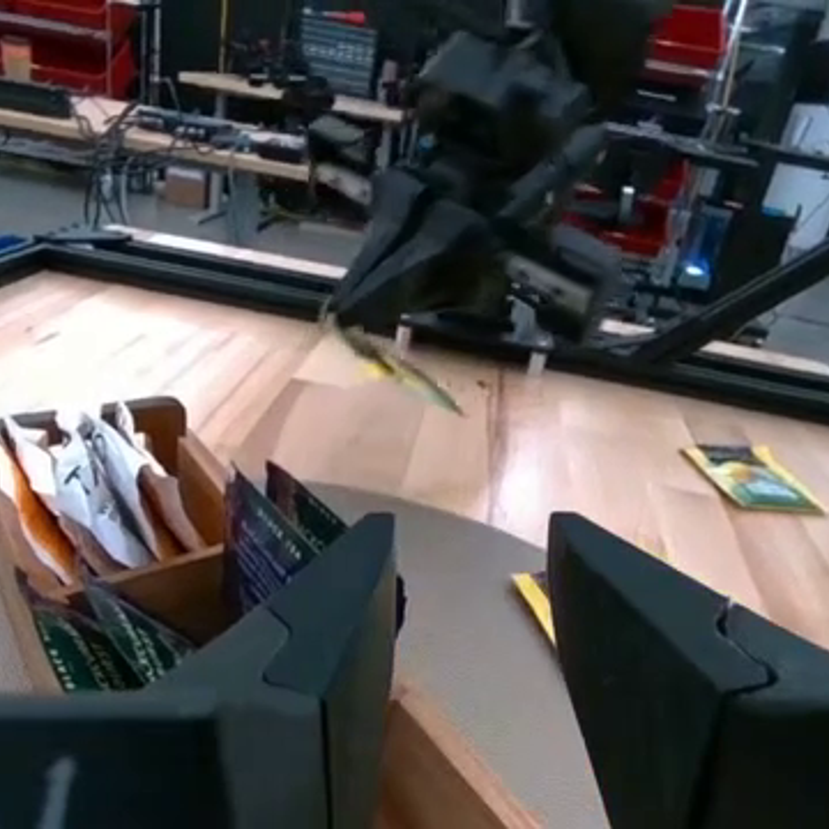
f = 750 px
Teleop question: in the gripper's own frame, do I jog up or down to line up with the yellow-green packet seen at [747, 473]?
Shift down.

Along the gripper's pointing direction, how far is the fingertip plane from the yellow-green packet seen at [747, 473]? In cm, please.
About 33.7cm.

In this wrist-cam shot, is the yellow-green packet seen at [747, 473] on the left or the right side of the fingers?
Easy: right.

